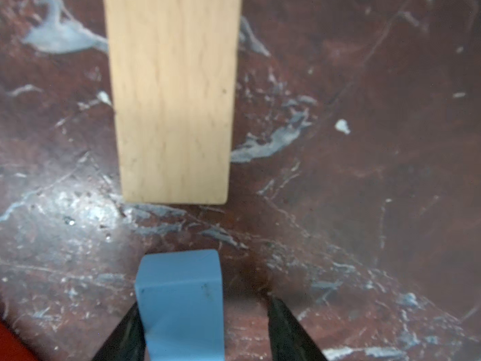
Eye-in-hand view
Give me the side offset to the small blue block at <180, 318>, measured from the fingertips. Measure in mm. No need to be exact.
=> left by 10
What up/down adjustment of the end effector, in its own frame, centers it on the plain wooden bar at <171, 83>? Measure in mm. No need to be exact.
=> up by 82
